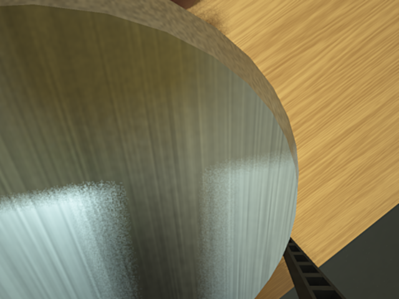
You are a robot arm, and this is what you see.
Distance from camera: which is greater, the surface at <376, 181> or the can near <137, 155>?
The surface at <376, 181>.
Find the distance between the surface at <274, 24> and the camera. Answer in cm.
14.1cm.
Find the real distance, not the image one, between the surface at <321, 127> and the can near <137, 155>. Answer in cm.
21.8cm.
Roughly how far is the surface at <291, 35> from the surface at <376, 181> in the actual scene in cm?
24.4cm.
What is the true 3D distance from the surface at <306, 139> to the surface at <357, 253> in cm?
222.0cm.
